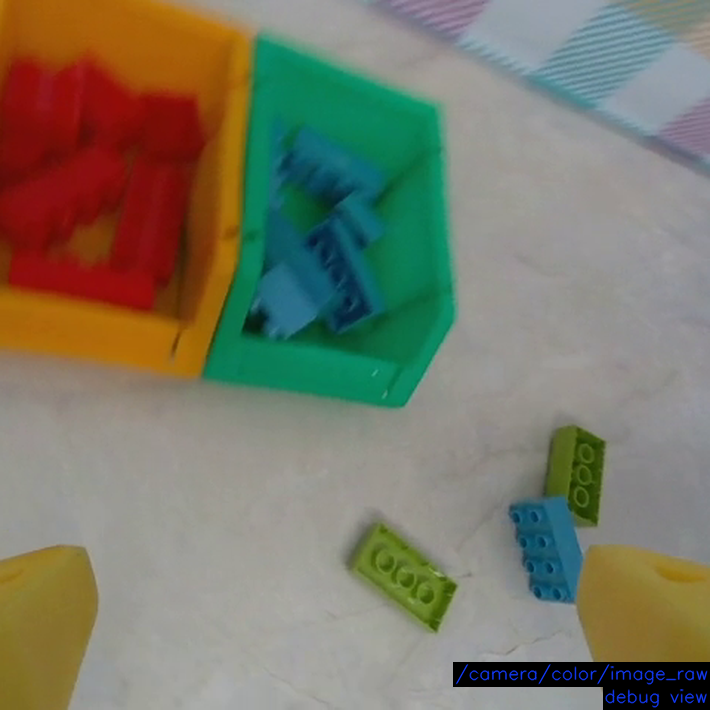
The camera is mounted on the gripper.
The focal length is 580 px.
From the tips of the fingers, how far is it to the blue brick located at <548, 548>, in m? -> 0.315 m
